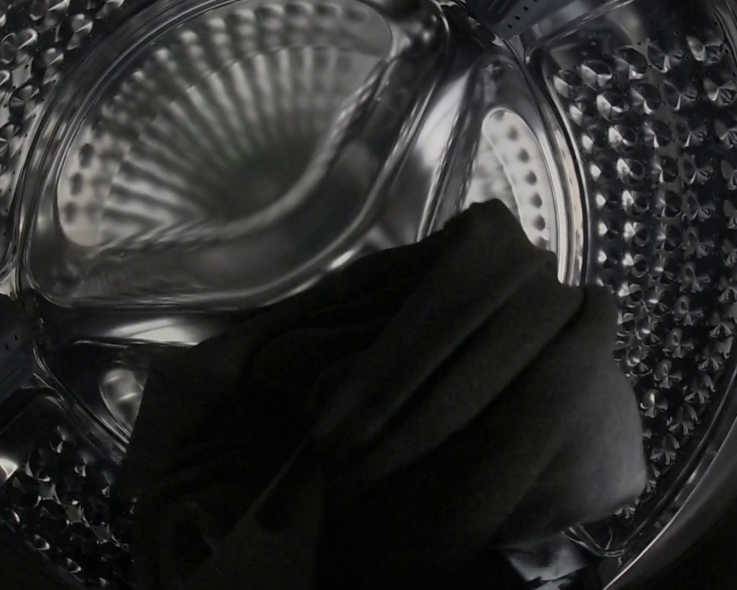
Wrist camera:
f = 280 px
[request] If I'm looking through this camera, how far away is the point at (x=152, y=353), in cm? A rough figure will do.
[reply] Somewhere near 16 cm.
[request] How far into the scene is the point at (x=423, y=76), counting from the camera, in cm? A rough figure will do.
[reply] Around 16 cm.
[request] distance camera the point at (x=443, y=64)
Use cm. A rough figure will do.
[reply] The point at (x=443, y=64) sits about 17 cm away.
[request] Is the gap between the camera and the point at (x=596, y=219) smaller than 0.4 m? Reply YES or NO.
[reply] YES
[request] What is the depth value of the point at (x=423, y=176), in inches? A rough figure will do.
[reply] Close to 7 in.
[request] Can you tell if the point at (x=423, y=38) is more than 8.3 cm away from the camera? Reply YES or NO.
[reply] YES
